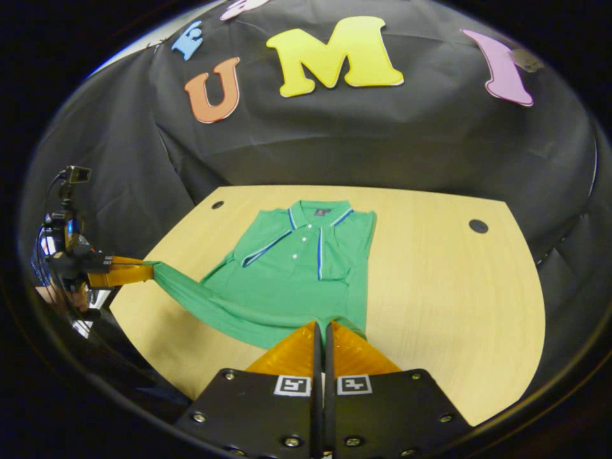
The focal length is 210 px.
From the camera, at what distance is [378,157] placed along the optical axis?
0.522m

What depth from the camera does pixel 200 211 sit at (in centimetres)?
74.5

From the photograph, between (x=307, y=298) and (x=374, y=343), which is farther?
(x=307, y=298)

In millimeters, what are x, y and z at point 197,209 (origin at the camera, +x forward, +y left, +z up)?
(776, 459, 98)

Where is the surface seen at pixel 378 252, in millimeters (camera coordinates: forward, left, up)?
(398, -148, -54)

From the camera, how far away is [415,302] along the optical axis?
0.286 m

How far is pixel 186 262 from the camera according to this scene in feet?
1.668

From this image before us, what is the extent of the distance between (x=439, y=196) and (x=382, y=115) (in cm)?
31.2

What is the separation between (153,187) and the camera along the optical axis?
2.342 ft

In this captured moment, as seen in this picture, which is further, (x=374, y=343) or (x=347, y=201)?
(x=347, y=201)

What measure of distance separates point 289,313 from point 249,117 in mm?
666

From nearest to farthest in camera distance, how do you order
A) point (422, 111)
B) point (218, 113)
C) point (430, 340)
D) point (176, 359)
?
1. point (430, 340)
2. point (176, 359)
3. point (422, 111)
4. point (218, 113)

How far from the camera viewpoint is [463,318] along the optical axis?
0.752 ft

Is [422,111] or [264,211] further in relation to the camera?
[264,211]

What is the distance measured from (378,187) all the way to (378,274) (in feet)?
1.177

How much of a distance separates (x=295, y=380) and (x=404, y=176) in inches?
23.83

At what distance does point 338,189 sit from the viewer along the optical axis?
2.109ft

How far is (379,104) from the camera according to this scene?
15.99 inches

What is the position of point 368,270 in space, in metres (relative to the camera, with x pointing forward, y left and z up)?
(0.368, -0.119, -0.089)

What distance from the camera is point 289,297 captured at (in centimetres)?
35.9

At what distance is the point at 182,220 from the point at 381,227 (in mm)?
739

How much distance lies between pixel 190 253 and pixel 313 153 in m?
0.513

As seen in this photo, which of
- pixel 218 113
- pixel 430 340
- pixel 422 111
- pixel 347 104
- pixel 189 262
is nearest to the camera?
pixel 430 340
